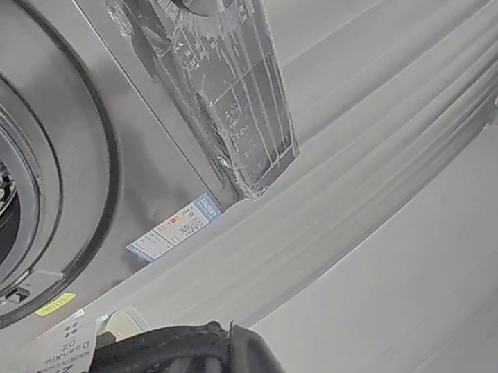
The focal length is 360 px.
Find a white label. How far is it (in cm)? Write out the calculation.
Pixel: (200, 213)
Edge pixels: (136, 255), (215, 203)
Apparent span = √((215 - 136)² + (255 - 203)²) = 95 px
Actual span ≈ 11.4 cm
Depth = focal length · actual span / apparent span = 360 · 11.4 / 95 = 43.2 cm
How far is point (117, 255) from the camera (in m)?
0.396
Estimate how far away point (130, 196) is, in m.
0.343
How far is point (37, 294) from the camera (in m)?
0.375
